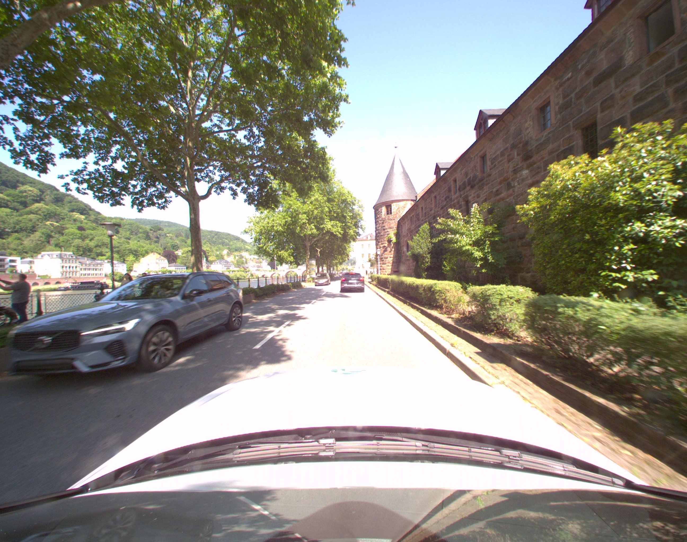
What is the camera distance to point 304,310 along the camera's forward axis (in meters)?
10.3

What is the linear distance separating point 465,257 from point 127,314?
12.9 meters

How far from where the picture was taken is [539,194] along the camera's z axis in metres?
8.34

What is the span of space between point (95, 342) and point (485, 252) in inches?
528

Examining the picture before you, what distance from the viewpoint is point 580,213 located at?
262 inches

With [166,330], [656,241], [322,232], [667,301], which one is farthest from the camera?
[322,232]

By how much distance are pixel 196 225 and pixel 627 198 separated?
15829mm

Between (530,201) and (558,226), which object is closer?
(558,226)

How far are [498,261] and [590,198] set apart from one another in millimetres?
5745

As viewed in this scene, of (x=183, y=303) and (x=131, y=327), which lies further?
(x=183, y=303)

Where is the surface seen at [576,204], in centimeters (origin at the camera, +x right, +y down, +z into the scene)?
(597, -167, 672)

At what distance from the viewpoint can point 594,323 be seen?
2532 mm

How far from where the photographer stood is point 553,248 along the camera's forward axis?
303 inches

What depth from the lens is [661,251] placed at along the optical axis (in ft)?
18.3

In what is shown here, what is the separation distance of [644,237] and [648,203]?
71 cm

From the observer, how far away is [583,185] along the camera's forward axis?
20.4 ft

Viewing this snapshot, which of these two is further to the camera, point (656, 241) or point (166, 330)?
point (656, 241)

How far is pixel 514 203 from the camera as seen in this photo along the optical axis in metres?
11.1

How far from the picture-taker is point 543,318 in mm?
3153

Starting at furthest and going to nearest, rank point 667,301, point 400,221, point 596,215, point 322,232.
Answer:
point 322,232 → point 400,221 → point 596,215 → point 667,301

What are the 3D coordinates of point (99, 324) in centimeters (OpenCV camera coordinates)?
(-397, 86, 410)

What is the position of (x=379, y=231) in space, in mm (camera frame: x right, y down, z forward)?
(4875, -5903, 40182)

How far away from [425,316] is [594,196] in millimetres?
5070
